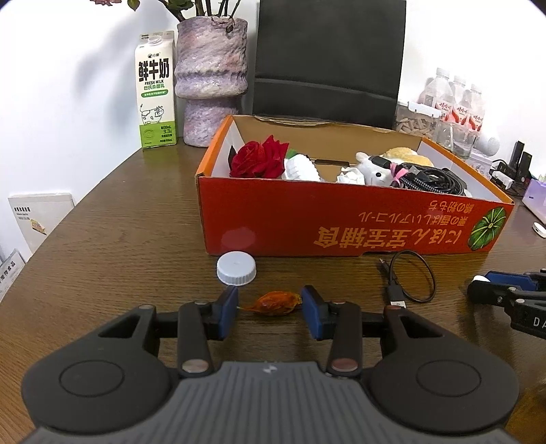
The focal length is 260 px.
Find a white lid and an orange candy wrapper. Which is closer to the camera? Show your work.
White lid: pixel (235, 267), depth ≈ 18.3 cm
Orange candy wrapper: pixel (275, 302), depth ≈ 15.6 cm
Depths: 15.6 < 18.3
Closer to the camera: orange candy wrapper
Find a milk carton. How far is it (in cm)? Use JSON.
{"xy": [154, 62], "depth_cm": 34.9}
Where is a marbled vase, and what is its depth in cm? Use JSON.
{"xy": [211, 65], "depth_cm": 33.6}
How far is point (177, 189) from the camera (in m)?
0.302
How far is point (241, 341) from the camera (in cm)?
14.6
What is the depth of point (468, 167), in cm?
26.3
